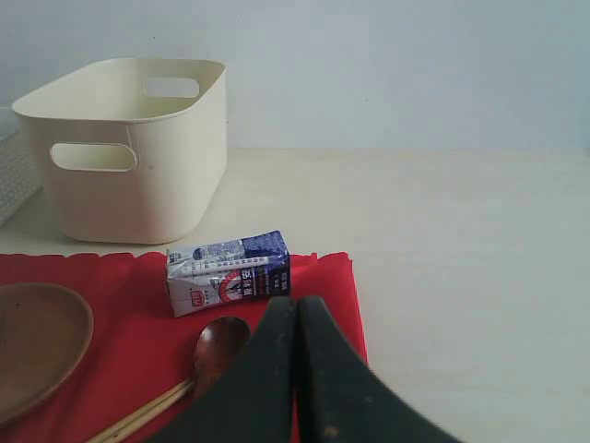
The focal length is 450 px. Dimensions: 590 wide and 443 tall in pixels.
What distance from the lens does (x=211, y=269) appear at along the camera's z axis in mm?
367

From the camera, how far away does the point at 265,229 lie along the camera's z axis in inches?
20.03

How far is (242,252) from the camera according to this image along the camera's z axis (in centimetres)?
38.3

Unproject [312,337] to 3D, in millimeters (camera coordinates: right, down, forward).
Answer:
(4, 27, 93)

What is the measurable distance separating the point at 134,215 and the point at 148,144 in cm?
8.5

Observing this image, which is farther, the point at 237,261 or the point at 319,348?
the point at 237,261

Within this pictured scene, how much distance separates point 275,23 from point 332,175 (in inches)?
8.60

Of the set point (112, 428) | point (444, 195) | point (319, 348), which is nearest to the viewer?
point (319, 348)

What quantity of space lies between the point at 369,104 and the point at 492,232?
0.262m

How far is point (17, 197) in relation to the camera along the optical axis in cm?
54.6

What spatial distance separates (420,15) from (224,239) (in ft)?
1.272

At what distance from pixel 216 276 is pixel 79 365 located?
0.118m

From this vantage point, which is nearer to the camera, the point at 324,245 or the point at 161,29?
the point at 324,245

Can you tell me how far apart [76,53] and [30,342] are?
447 millimetres

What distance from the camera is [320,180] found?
612 mm

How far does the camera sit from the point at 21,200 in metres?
0.553

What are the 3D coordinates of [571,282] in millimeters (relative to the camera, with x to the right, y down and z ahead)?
(261, 74, 431)

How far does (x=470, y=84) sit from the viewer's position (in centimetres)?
64.3

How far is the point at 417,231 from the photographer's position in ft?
1.659

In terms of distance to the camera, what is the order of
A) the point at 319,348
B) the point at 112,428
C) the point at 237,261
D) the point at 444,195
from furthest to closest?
1. the point at 444,195
2. the point at 237,261
3. the point at 112,428
4. the point at 319,348

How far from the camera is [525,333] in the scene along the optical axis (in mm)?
375

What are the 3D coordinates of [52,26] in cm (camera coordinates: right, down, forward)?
(-33.2, -24.4, 63.2)

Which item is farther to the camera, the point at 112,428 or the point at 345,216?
the point at 345,216
